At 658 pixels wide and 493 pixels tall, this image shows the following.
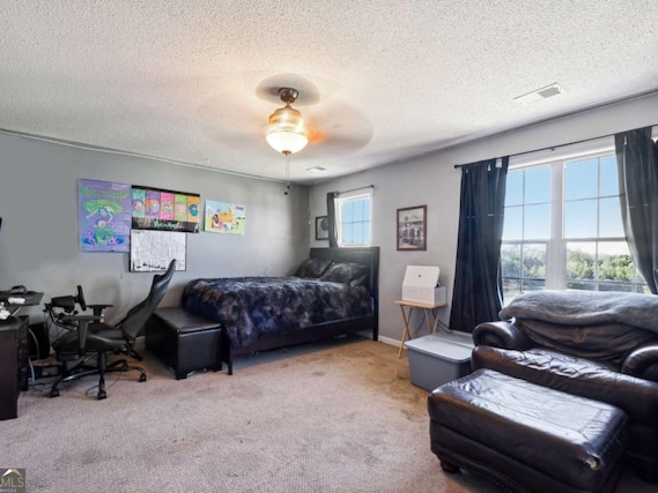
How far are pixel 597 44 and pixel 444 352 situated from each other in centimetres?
237

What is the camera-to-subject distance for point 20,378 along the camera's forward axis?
262 centimetres

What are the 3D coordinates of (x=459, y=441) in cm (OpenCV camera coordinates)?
(69, 104, 179)

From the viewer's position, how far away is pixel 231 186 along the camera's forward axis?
504 centimetres

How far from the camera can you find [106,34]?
1843mm

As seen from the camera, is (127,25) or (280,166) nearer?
(127,25)

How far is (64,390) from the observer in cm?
278

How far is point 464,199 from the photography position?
3.67m

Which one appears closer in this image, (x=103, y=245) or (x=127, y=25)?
(x=127, y=25)

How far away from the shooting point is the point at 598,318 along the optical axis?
2433mm

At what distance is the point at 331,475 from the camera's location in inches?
72.2

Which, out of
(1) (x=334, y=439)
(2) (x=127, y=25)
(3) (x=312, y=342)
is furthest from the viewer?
(3) (x=312, y=342)

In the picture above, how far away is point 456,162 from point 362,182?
4.98 ft

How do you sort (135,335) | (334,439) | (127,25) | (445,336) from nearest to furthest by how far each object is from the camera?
(127,25)
(334,439)
(135,335)
(445,336)

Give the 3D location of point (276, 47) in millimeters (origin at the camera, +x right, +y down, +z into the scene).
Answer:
(-309, -1171, 1959)

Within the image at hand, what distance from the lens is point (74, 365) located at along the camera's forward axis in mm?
3278

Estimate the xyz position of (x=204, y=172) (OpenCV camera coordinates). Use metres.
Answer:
(-1.81, -1.07, 4.78)

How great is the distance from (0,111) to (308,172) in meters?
3.39

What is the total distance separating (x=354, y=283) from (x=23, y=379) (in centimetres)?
349

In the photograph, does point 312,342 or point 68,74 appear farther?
point 312,342

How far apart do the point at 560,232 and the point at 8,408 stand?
461cm

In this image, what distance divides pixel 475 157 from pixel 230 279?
11.2 feet

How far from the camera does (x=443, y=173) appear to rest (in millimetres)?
3943
